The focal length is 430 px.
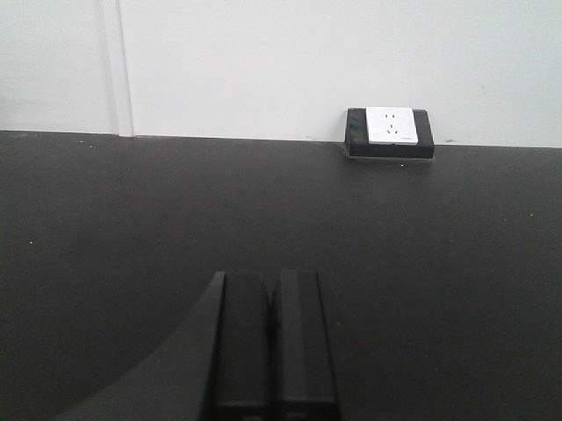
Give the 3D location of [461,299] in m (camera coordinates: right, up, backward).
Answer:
(0.180, -0.103, -0.412)

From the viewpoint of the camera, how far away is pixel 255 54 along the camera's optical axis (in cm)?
79.6

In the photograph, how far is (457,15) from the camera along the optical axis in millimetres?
754

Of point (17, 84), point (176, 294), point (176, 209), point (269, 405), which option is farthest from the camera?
point (17, 84)

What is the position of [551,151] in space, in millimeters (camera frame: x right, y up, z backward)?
(540, 76, -840)

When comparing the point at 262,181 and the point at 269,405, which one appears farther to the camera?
the point at 262,181

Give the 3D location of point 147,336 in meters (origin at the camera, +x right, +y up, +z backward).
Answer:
(-0.101, -0.119, -0.355)

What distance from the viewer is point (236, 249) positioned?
48.3 cm

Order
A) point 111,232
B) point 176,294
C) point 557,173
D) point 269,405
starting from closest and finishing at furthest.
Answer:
point 269,405 < point 176,294 < point 111,232 < point 557,173

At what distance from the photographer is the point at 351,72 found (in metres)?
0.81

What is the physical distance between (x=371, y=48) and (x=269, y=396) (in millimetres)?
788

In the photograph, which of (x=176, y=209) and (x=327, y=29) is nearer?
(x=176, y=209)

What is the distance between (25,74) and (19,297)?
0.57 m

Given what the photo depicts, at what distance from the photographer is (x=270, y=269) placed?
0.45 meters

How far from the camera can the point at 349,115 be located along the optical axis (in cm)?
84.0

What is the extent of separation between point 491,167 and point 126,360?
26.23 inches

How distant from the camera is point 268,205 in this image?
1.939 feet

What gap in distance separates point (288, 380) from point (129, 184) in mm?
600

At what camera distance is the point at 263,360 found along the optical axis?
85 millimetres

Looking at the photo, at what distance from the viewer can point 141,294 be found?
15.93 inches

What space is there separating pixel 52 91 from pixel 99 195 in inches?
13.59

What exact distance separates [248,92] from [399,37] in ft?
0.94
